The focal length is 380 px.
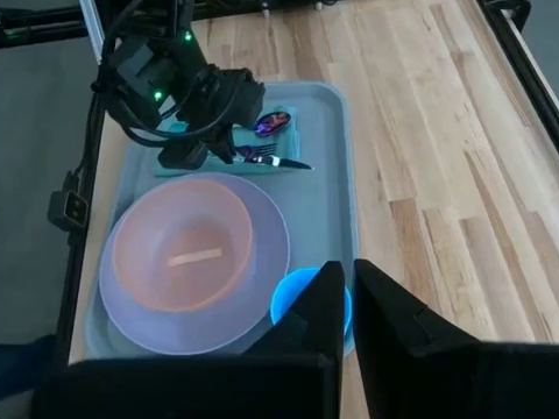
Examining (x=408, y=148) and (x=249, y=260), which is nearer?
(x=249, y=260)

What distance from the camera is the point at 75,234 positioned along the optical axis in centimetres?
56.6

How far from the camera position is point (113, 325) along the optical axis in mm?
498

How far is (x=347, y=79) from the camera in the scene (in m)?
0.663

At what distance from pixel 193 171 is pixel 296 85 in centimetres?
22.7

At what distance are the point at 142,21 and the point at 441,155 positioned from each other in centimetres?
44.2

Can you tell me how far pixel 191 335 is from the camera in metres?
0.461

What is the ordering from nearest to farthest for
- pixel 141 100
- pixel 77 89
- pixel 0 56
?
pixel 141 100 < pixel 77 89 < pixel 0 56

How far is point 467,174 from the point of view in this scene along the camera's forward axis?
543mm

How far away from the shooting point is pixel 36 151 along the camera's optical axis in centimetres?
185.0

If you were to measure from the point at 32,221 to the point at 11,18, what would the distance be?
1083 millimetres

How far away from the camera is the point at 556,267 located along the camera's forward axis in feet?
1.509

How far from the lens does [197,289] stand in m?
0.501

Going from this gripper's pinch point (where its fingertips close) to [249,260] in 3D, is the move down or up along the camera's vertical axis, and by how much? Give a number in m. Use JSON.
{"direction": "down", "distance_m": 0.048}

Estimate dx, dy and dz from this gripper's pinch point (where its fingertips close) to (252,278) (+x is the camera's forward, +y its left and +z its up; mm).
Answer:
(384, 54, -71)

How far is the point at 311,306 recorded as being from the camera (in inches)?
2.86

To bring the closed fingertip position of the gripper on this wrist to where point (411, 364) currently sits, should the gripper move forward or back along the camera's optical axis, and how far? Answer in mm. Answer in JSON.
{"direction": "back", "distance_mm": 54}

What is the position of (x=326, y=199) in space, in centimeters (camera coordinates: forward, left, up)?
(54.8, -7.1, 1.4)

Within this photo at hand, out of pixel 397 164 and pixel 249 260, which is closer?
pixel 249 260

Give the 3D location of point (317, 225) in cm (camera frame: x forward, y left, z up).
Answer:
(53.1, -5.5, -2.2)

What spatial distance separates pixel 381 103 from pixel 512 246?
1.014ft

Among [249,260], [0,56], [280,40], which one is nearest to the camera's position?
[249,260]

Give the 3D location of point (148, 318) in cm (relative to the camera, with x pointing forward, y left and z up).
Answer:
(47.3, 16.0, -13.4)

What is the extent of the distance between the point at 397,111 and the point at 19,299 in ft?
5.154

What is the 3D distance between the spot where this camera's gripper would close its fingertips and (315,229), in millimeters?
423

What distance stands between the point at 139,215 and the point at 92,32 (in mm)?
439

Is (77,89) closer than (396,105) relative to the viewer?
No
